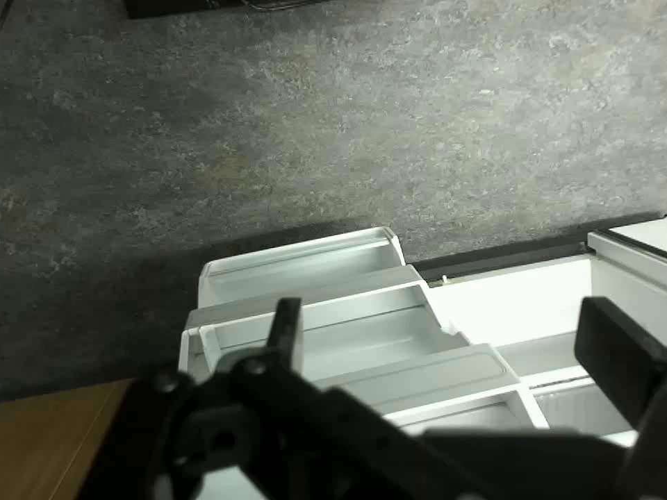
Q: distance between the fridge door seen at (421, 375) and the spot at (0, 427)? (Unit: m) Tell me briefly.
Best guess: 1.10 metres.
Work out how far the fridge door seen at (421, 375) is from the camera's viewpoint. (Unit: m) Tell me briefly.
I'd say 0.51 metres.
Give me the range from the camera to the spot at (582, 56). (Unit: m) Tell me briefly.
1.31 metres, roughly.
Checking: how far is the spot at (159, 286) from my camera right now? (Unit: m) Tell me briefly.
1.35 metres.
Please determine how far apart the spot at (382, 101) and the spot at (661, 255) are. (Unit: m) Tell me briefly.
That's roughly 0.73 metres.
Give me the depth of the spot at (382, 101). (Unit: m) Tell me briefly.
Close to 1.29 metres.
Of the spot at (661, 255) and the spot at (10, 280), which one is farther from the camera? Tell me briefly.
The spot at (10, 280) is more distant.
